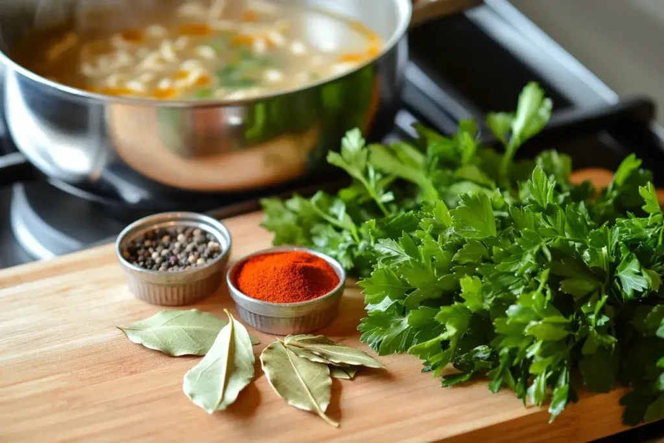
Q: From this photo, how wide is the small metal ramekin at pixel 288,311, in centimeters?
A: 5.8 centimeters
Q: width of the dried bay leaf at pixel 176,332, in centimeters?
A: 2.6 centimeters
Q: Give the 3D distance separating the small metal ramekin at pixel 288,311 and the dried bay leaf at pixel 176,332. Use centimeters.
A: 6.2 centimeters
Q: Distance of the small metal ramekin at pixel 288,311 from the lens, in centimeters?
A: 67.8 centimeters
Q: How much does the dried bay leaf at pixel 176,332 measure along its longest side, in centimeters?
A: 7.7 centimeters
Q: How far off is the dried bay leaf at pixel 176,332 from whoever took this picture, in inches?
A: 26.6 inches
